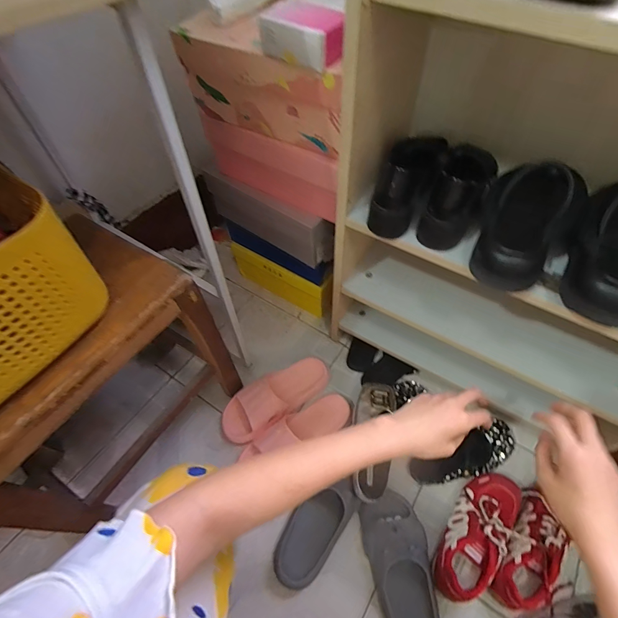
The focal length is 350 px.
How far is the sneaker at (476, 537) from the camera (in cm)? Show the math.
Edges: (503, 475), (451, 600)
Physical size parallel to the image plane ≈ 24.9 cm
Size in the image = √((503 − 451)² + (600 − 475)²) = 135 px
Depth = focal length × physical size / size in the image = 350 × 24.9 / 135 = 64.6 cm
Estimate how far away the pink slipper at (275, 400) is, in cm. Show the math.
Edges: (222, 432), (324, 364)
Physical size parallel to the image plane ≈ 28.1 cm
Size in the image = √((324 − 222)² + (432 − 364)²) = 123 px
Depth = focal length × physical size / size in the image = 350 × 28.1 / 123 = 80.0 cm
